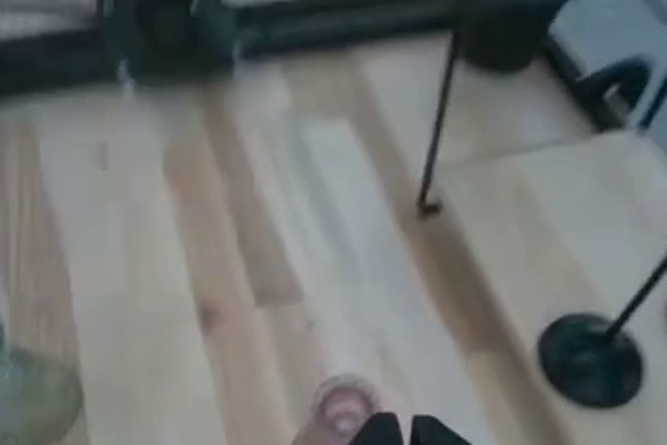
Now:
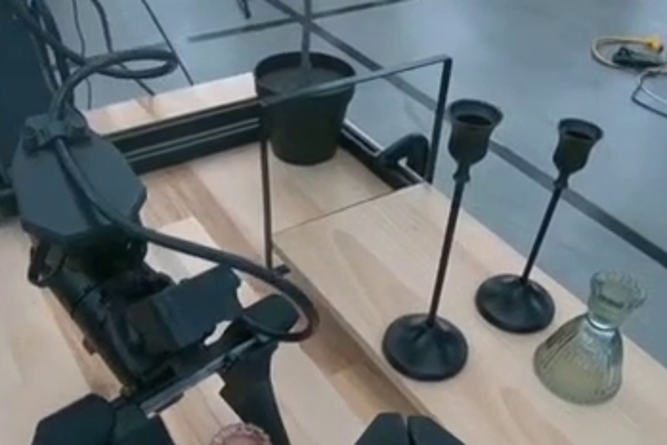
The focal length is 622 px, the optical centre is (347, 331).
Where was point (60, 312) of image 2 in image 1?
[181, 213]
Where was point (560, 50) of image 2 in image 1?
out of view
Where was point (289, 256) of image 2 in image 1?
[449, 197]
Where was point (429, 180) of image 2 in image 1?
[644, 125]
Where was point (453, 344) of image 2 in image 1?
[630, 367]
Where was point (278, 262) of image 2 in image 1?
[433, 199]
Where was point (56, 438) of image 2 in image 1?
moved
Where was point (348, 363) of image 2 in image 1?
[487, 346]
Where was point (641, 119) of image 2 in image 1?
out of view
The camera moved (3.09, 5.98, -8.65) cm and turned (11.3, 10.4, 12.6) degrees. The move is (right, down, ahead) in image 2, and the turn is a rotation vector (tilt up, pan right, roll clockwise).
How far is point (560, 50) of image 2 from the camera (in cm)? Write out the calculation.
Same point in image 1: out of view, so can't triangulate
Depth by eye ≈ 336.1 cm
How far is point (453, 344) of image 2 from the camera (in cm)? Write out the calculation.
Same point in image 1: (630, 367)
Lens distortion: small
With the camera's turn undone = (630, 367) rotated by (-11.3, -10.4, -12.6) degrees = (522, 437)
Parallax in y = 437 - 344 = 93 px
Pixels from centre = 437 - 331 = 106 px
Depth = (focal length × move down - pixels from centre × move ahead) / parallax = (622 × 5.98 - 106 × (-8.65)) / 93 = (3719.56 - (-916.9)) / 93 = 4636.46 / 93 = 49.9 cm
